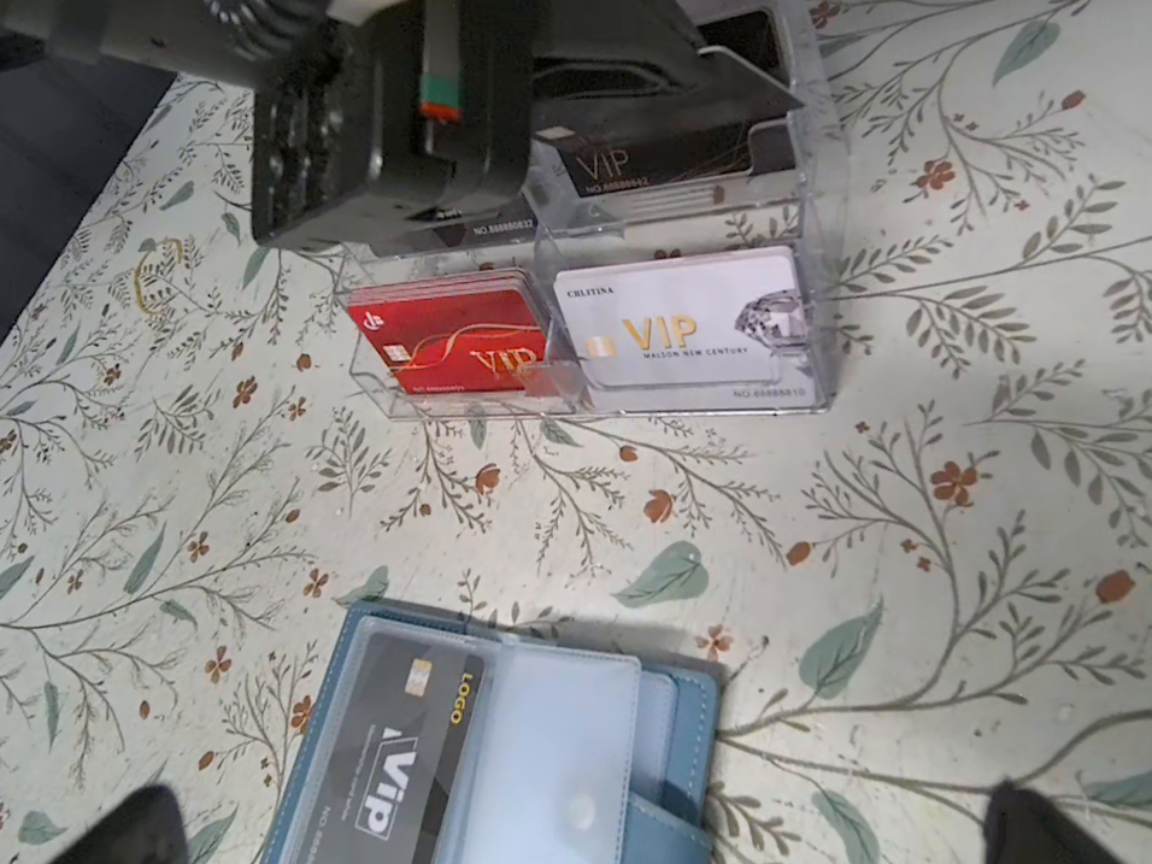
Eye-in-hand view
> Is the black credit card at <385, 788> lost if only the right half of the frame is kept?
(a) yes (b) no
(a)
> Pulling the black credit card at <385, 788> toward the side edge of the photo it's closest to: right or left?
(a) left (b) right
(a)
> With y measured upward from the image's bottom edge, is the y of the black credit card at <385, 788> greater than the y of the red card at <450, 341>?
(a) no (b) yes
(a)
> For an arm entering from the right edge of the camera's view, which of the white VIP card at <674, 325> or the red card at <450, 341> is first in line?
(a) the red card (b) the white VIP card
(b)
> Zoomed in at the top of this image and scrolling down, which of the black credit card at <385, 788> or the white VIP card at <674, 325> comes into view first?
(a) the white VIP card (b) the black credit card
(a)
